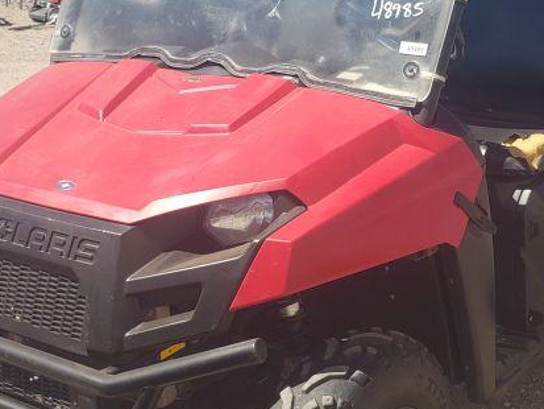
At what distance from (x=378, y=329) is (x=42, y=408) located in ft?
3.06

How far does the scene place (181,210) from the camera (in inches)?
102

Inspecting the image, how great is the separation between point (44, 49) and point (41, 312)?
11199mm

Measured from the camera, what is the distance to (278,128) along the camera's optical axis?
2810mm

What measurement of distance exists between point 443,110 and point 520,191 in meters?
0.50

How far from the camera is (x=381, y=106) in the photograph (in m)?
2.94

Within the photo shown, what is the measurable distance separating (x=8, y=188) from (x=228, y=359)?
820 mm

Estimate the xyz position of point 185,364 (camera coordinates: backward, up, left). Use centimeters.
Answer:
(-247, -38, 20)

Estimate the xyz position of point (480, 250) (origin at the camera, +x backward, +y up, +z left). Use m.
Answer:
(-3.05, -0.14, -0.63)

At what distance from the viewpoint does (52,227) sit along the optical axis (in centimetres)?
266

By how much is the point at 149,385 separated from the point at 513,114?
218cm

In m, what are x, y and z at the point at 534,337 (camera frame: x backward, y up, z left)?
(-3.56, -0.47, -0.93)

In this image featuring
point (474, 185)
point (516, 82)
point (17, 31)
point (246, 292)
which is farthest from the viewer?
point (17, 31)

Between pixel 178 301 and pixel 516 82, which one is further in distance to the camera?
pixel 516 82

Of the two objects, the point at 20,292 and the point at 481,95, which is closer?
the point at 20,292

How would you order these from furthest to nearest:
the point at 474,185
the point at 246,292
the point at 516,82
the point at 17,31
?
the point at 17,31
the point at 516,82
the point at 474,185
the point at 246,292

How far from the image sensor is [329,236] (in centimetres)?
257

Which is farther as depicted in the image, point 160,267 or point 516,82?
point 516,82

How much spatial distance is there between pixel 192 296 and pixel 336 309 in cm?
62

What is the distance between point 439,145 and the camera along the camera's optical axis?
2.89m

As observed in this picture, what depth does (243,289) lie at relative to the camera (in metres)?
2.49

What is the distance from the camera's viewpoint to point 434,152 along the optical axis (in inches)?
112

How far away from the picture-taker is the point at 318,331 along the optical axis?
3.03 meters
